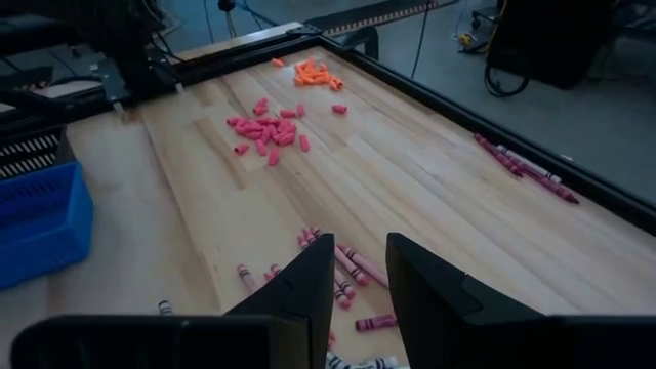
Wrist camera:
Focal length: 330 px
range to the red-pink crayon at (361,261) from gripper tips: 8.5 inches
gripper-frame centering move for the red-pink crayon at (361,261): right 0.7 inches and down 4.9 inches
